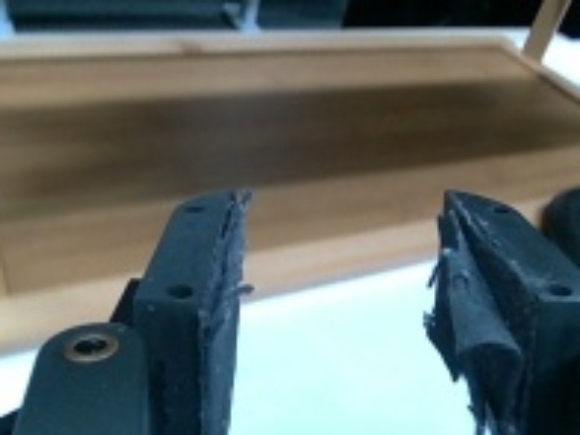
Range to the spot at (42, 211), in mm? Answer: 277 millimetres
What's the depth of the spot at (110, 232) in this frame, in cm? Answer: 27.6 centimetres
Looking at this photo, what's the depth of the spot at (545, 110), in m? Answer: 0.470 metres
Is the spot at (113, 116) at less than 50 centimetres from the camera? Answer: Yes
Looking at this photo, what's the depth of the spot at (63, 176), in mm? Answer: 299 millimetres
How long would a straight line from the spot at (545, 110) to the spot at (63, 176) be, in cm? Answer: 34.4 centimetres
